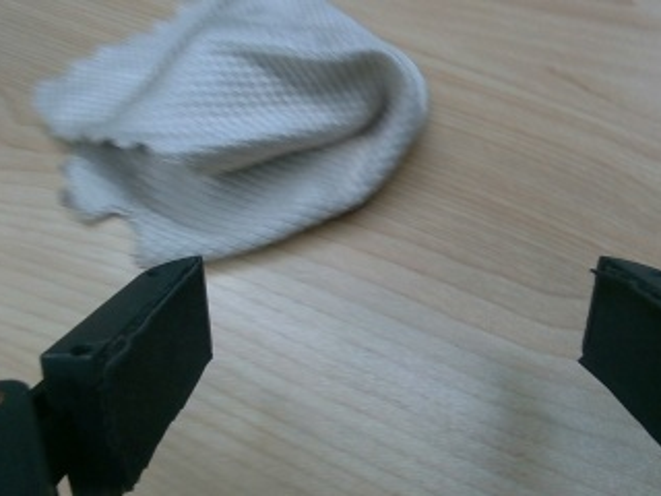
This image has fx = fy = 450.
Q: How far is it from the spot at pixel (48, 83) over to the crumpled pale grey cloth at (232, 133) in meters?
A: 0.106m.
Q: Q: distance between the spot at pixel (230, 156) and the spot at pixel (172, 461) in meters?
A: 0.093m.
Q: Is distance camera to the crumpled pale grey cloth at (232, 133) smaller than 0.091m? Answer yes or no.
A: No.
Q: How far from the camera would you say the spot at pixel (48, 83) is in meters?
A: 0.199m.
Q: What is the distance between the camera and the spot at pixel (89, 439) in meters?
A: 0.063m.
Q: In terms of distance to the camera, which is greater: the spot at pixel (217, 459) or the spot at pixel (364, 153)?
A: The spot at pixel (364, 153).
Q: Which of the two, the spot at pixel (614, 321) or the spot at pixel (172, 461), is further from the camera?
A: The spot at pixel (172, 461).
